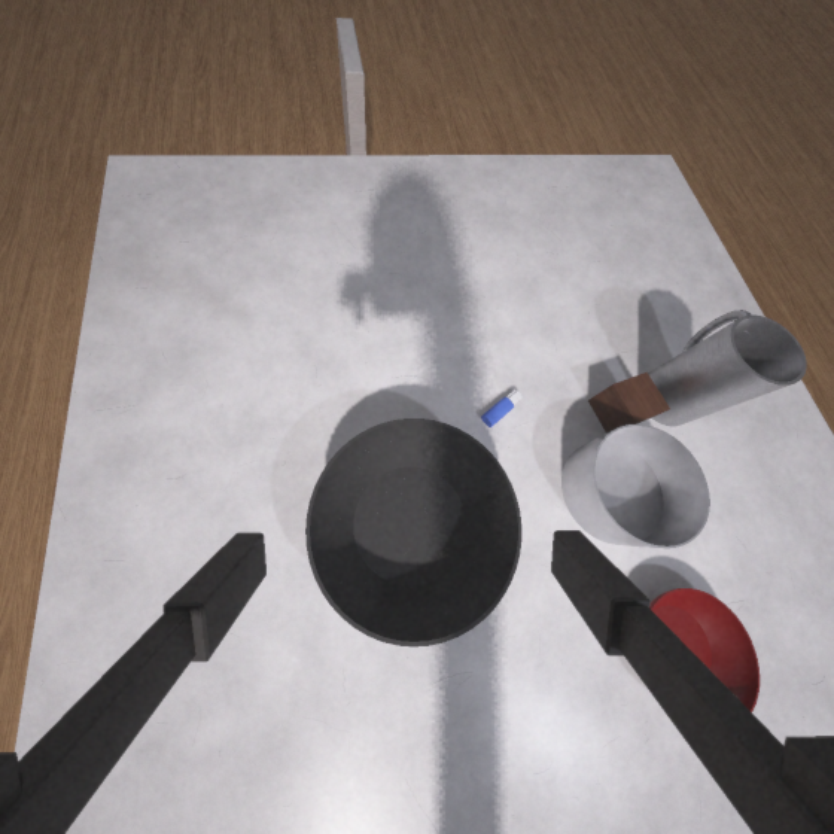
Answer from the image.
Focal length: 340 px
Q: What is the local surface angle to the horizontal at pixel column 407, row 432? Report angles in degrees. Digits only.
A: 67
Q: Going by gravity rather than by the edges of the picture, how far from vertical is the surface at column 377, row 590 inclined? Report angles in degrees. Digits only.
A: 34
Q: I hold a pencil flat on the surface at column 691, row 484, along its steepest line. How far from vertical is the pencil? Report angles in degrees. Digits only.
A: 1
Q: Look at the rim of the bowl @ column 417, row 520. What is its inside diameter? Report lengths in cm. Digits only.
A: 16.1
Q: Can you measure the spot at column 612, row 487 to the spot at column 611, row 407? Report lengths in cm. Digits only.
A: 8.2
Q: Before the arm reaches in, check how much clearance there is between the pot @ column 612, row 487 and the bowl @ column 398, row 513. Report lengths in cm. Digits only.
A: 7.3
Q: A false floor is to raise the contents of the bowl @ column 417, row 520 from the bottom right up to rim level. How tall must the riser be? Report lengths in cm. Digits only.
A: 5.3
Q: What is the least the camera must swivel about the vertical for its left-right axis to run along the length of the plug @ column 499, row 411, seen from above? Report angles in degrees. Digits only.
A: 41
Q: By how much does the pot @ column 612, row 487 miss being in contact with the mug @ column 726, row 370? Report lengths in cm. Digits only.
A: 5.2
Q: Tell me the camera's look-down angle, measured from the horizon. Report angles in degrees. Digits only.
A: 70
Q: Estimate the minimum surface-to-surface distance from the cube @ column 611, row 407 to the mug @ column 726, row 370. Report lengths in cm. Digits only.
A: 1.4
